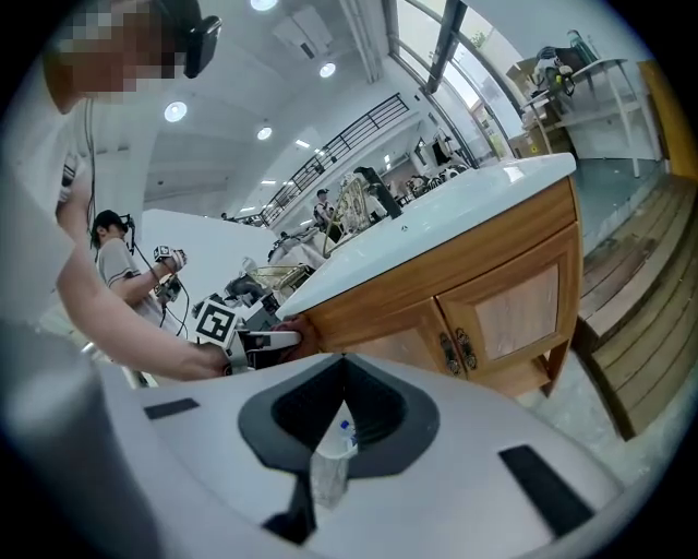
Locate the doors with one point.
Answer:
[533, 310]

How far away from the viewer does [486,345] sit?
254 millimetres

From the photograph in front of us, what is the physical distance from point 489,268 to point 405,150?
652.7 cm

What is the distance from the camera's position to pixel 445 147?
3436 millimetres

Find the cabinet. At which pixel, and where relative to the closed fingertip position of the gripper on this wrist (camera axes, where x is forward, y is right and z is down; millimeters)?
[426,287], offset (125, 126, -34)

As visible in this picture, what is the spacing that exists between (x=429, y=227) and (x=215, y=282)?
4019mm

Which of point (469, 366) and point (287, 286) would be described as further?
point (287, 286)

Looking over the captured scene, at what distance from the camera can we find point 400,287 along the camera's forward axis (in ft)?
0.798

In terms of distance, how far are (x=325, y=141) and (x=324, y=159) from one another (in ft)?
2.453

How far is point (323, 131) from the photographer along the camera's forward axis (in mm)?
4842

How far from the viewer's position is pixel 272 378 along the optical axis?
68 mm

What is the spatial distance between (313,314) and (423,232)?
9.69 inches

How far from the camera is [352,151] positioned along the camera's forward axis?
5.090 m

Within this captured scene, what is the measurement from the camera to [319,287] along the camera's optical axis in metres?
0.300

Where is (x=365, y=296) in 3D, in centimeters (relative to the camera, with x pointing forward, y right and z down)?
(26.7, 3.0, 3.5)

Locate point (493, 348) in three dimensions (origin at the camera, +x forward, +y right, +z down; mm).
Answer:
(252, 296, 150)

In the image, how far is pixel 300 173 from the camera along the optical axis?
5.857 meters

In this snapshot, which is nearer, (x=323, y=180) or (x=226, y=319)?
(x=226, y=319)

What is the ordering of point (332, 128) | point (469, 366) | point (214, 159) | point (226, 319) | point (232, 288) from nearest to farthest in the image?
1. point (226, 319)
2. point (469, 366)
3. point (232, 288)
4. point (214, 159)
5. point (332, 128)
